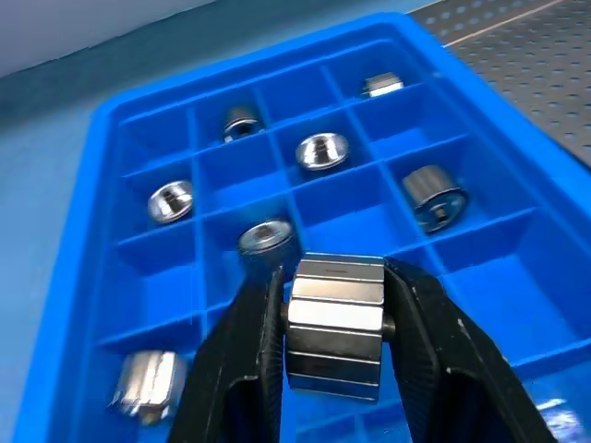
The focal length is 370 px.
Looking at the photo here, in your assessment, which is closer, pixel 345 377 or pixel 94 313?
pixel 345 377

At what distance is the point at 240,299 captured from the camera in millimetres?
80

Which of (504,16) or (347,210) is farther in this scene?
(504,16)

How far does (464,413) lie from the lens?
63 mm

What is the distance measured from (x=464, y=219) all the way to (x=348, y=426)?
0.120 meters

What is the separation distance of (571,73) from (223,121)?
0.247 meters

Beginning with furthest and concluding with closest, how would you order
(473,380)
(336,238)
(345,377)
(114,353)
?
1. (336,238)
2. (114,353)
3. (345,377)
4. (473,380)

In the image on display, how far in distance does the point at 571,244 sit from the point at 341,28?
0.592ft

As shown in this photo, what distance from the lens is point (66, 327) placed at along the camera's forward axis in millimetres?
140

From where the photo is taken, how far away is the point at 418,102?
22.3cm

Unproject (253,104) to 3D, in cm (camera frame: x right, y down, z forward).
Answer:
(-2.9, -8.0, 24.1)

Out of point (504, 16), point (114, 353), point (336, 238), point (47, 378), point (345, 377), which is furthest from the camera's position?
point (504, 16)

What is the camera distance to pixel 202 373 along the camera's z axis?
0.208 ft

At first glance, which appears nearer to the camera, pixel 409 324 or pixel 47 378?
pixel 409 324

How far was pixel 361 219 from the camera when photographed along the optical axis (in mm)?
209

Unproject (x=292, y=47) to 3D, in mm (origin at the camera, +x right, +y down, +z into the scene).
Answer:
(-3, -111, 227)

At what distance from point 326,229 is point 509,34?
0.240 m

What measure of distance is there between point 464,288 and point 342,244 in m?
0.066

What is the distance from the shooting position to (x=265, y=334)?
71 mm

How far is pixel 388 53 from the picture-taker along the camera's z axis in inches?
9.51

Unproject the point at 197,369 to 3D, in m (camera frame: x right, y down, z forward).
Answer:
(-0.018, 0.026, 0.064)

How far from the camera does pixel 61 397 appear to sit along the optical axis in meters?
0.127

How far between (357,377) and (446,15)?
328mm
